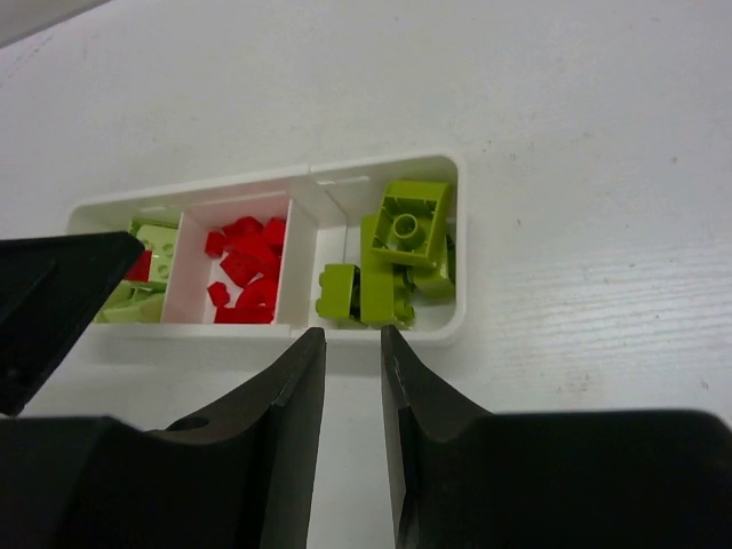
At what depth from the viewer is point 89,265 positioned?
0.190m

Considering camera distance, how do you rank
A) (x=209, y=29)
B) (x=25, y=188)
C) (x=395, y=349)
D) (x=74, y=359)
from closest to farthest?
(x=395, y=349) < (x=74, y=359) < (x=209, y=29) < (x=25, y=188)

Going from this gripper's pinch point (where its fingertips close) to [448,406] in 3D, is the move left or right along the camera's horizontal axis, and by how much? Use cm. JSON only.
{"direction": "right", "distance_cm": 2.0}

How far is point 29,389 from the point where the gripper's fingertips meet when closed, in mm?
119

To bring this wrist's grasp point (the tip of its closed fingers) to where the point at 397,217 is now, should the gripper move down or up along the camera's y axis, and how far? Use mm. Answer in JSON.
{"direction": "up", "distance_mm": 50}

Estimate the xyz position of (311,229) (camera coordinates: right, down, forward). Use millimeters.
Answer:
(-38, -32, 301)

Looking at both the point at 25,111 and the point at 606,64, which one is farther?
the point at 25,111

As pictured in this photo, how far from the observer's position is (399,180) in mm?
251

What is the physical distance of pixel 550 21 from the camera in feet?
0.977

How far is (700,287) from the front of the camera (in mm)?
223

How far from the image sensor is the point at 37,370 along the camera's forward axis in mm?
166

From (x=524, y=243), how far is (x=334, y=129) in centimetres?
16.5

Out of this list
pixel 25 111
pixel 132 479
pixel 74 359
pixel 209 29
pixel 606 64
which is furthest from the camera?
pixel 25 111

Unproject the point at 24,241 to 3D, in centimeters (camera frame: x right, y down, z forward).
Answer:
(-13.4, -1.4, 17.4)

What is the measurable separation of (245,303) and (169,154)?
0.182 m

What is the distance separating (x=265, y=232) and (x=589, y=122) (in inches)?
8.42

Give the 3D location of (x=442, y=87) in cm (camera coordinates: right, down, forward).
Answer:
(5.1, -13.3, 31.4)

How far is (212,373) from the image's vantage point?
0.314 meters

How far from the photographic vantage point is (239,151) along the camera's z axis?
0.366 m

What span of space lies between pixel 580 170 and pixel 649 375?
4.68 inches

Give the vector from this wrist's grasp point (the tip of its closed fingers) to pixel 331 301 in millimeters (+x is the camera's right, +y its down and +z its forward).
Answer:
(-16, -6, 108)

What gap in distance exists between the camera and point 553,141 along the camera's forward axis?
27.3 centimetres

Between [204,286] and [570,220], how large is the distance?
0.247m

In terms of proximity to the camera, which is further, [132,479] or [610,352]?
[610,352]

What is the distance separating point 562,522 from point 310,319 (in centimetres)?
26.8

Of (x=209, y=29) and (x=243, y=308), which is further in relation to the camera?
(x=209, y=29)

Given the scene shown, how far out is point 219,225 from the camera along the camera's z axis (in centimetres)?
32.8
